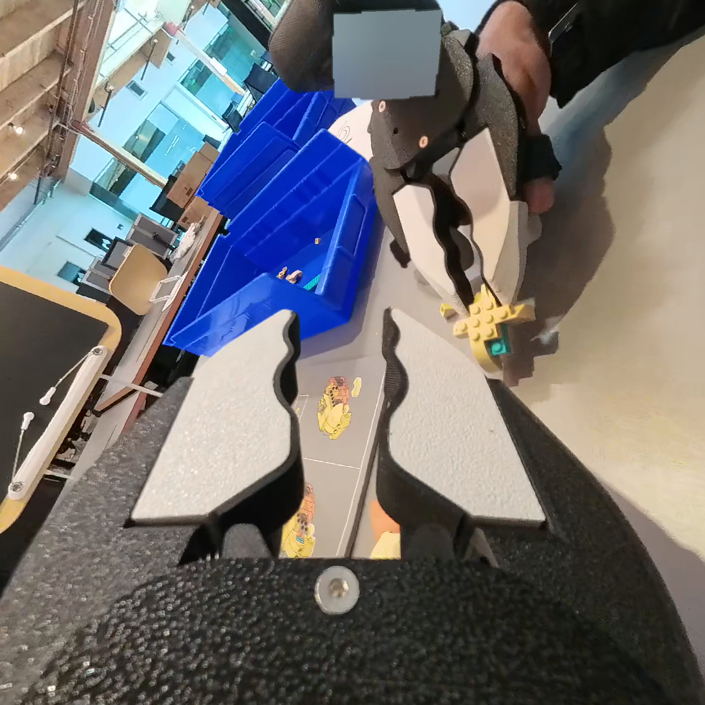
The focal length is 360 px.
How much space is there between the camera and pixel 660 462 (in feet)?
0.495

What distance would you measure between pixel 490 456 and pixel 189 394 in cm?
6.9

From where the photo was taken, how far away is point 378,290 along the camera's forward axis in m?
0.356

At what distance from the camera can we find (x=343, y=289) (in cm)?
34.7

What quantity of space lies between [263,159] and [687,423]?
0.663 meters

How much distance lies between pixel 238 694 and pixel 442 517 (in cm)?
3.9

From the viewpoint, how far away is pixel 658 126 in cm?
21.9

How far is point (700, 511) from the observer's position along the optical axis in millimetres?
137

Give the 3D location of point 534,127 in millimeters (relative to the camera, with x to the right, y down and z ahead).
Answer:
(106, -132, 211)

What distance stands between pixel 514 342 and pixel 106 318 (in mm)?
584

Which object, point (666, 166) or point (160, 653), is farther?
point (666, 166)

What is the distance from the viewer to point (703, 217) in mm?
180

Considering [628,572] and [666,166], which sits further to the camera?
[666,166]

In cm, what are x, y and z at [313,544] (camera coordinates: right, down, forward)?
(-2.8, 13.6, 26.0)

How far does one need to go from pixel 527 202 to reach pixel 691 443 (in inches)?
5.31

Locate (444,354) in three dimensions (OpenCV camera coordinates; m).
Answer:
(0.026, 0.000, 0.103)

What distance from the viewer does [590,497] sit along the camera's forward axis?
0.067 meters

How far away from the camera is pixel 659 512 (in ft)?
0.474

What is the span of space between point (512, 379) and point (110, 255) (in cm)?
280.0

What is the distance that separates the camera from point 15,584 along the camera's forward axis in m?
0.052
